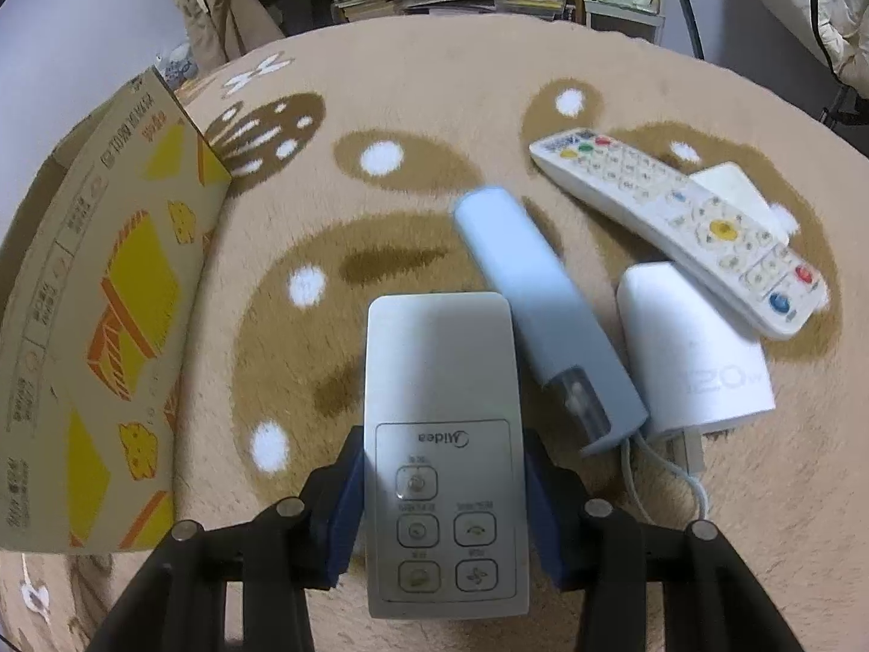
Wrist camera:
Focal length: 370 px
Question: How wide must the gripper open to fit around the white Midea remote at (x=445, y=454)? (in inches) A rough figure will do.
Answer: 2 inches

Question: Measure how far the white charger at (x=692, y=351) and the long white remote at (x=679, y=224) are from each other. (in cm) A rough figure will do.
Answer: 4 centimeters

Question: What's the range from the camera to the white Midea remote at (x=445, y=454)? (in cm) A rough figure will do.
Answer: 10 centimeters

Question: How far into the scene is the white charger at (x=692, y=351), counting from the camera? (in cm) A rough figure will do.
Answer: 10 centimeters

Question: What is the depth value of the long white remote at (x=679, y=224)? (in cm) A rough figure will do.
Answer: 11 centimeters

